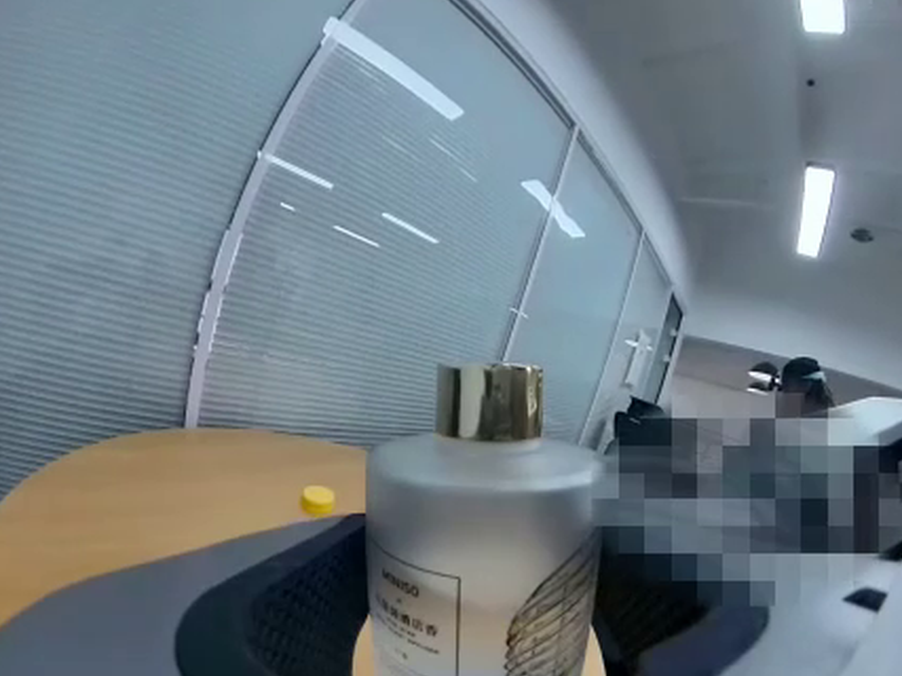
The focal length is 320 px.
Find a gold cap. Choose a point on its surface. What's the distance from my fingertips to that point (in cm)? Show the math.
Where the fingertips would meet: at (504, 509), depth ~ 11.0 cm
Gold cap: at (480, 400), depth ~ 7.2 cm
Ahead = object depth - fingertip depth = 7.2 - 11.0 = -3.8 cm
Right of the fingertips ~ -0.8 cm
Down from the fingertips ~ -4.5 cm
Distance = sqrt(ahead**2 + right**2 + down**2) = sqrt((-3.8)**2 + (-0.8)**2 + (-4.5)**2) = 5.9 cm
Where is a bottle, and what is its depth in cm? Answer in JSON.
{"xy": [480, 535], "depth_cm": 5.9}
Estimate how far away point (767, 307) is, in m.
3.00
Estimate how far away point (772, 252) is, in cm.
296.3
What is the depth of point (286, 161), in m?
0.68
